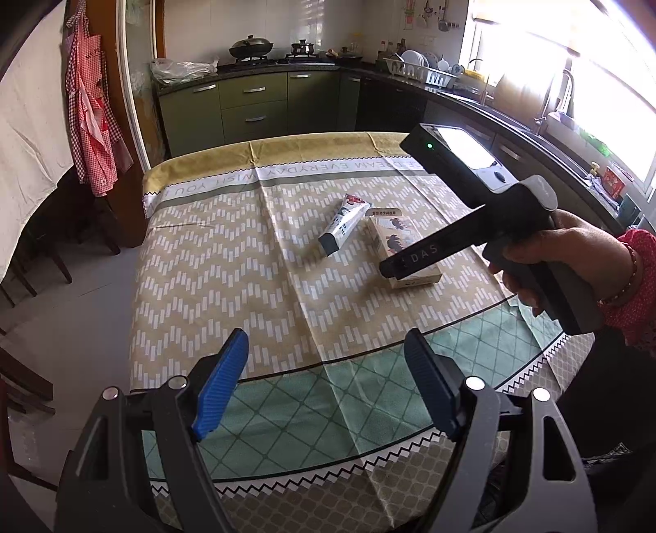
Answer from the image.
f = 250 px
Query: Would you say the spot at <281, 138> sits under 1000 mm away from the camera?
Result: Yes.
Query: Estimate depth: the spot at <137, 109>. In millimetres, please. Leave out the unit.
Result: 747
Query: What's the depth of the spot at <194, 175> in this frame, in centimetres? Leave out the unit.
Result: 37.6
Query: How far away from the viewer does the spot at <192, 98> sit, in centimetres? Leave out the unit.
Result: 113.8
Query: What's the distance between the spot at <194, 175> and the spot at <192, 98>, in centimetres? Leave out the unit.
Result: 131.8
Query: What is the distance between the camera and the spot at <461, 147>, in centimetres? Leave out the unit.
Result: 15.1
